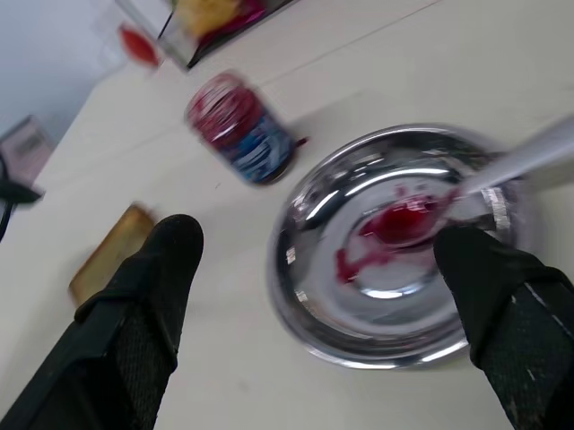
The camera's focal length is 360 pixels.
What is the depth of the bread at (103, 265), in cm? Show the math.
True span ≈ 11.3 cm
Opposite edges: (75, 302), (146, 212)
Span in the image = √((146 - 75)² + (302 - 212)²) = 115 px
Depth = focal length · true span / span in the image = 360 · 11.3 / 115 = 35.4 cm
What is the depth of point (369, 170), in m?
0.235
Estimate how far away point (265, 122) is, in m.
0.279
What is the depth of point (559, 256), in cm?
15.1
